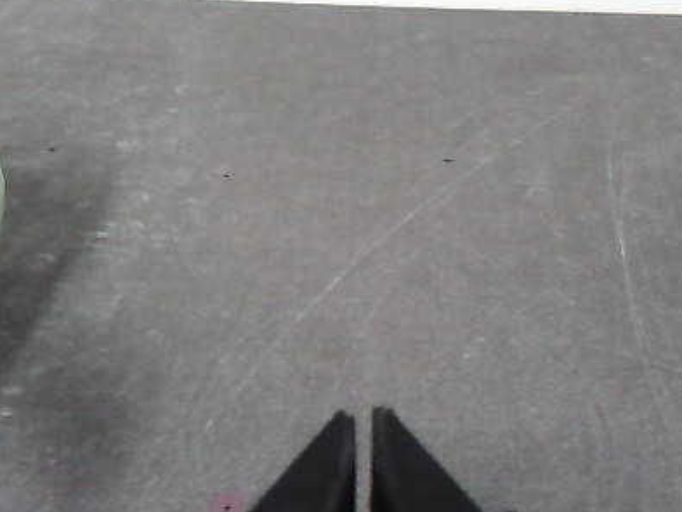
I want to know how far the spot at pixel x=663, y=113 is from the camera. About 513 millimetres.
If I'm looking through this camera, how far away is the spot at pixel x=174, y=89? About 518 millimetres.
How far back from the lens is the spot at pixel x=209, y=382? About 295 millimetres.
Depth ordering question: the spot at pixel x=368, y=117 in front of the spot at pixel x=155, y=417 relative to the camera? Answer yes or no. No.
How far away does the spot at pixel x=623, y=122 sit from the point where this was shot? About 500 millimetres.
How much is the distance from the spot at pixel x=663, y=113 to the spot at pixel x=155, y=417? About 394 millimetres.
